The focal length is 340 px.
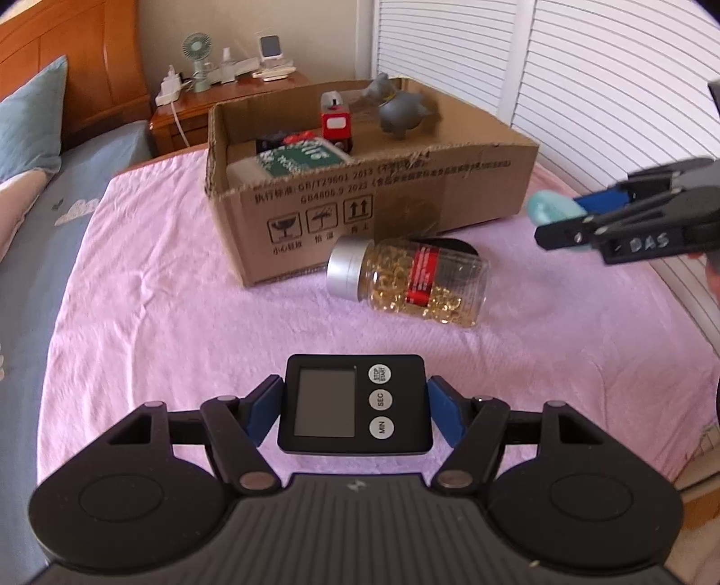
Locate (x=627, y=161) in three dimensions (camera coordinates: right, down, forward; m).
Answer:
(0.432, -0.225, 0.365)

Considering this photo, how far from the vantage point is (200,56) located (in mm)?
727

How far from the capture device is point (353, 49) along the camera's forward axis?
1.03 m

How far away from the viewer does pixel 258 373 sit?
182mm

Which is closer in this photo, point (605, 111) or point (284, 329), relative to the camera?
point (284, 329)

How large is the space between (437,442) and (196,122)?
90.4cm

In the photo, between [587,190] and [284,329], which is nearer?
[284,329]

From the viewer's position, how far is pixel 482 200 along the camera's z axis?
9.53 inches

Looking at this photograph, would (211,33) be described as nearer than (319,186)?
No

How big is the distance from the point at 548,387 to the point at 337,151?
22.1 centimetres

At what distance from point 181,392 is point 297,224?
0.12m

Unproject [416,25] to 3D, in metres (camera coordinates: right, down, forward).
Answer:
(0.183, -0.844, 0.747)

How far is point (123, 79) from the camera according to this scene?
2.107ft

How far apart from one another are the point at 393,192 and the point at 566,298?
15.3 cm

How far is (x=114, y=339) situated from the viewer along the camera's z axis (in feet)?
0.63

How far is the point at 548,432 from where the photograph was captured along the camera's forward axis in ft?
0.25

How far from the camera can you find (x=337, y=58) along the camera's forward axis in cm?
104.5
